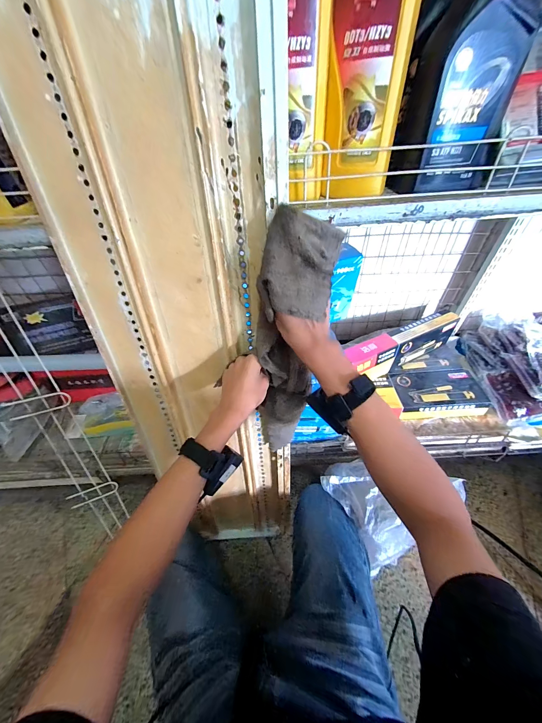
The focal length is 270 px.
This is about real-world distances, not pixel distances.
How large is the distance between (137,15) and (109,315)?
35.6cm

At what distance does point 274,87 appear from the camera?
286 mm

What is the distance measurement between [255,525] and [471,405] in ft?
2.48

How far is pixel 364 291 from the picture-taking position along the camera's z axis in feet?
3.05

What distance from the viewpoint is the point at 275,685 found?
0.41 meters

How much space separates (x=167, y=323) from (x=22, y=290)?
0.76 metres

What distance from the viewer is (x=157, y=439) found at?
578mm

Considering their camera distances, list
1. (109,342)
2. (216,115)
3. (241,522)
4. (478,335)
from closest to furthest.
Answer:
(216,115), (109,342), (241,522), (478,335)

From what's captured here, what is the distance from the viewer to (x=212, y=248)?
0.38 m

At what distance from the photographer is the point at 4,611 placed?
75.5cm

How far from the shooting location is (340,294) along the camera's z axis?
0.82m

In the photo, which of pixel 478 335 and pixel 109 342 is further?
pixel 478 335

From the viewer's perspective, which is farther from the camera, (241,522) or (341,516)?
(241,522)

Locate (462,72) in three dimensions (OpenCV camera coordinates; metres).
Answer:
(0.216, -0.325, 0.308)

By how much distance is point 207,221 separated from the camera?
365 mm

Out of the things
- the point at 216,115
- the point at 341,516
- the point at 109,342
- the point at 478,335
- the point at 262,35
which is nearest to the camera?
the point at 262,35

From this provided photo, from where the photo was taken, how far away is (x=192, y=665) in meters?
0.45

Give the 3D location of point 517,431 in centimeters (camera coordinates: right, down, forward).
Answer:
(74.2, 21.1, 82.3)

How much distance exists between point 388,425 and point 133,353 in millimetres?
442

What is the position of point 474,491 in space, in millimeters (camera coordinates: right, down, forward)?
(692, 441, 929)

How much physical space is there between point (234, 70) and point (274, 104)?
0.06m

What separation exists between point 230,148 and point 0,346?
4.303 ft

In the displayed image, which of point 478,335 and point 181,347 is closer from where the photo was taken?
point 181,347
